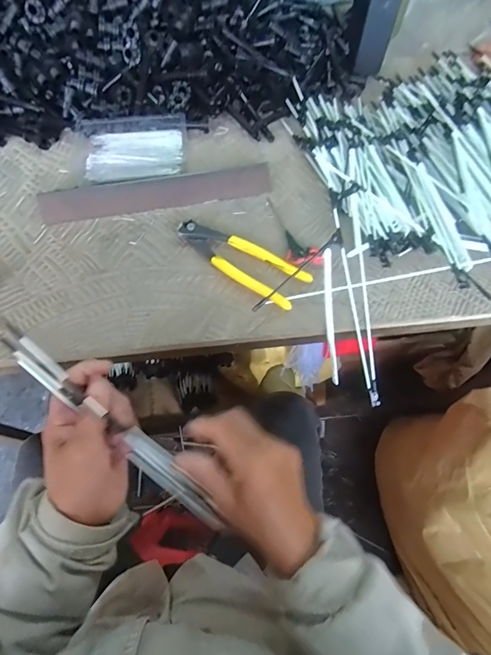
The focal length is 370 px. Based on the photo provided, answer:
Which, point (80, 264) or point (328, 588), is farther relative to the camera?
point (80, 264)

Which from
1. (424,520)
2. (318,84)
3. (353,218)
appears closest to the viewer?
(353,218)

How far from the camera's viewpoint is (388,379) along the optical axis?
1164 millimetres

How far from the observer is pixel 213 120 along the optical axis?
1.763ft

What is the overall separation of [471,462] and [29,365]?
682mm

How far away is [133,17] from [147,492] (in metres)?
1.063

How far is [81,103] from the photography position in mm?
518

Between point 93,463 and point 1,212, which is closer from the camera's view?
point 93,463

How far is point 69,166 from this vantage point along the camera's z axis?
0.500 m

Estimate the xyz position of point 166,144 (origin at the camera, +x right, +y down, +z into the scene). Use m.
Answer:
(-0.106, -0.245, 0.497)

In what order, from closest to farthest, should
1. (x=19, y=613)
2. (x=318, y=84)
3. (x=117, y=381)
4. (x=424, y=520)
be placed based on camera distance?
(x=19, y=613), (x=318, y=84), (x=424, y=520), (x=117, y=381)

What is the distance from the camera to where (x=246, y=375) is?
3.378ft

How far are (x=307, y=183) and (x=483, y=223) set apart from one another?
0.213 meters

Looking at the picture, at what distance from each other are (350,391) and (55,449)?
3.437 ft

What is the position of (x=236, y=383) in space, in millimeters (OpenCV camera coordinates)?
(-25, 157, 1046)

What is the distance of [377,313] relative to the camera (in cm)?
40.4

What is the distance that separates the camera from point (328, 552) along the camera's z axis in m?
0.283

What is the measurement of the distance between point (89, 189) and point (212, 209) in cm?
15.8

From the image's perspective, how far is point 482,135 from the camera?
1.414 feet

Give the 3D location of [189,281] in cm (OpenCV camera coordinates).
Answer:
(-6.4, -5.3, 42.3)

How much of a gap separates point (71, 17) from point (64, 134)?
14.7 cm

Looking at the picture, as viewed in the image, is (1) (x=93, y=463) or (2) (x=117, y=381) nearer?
(1) (x=93, y=463)

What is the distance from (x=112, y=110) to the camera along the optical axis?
1.663 feet
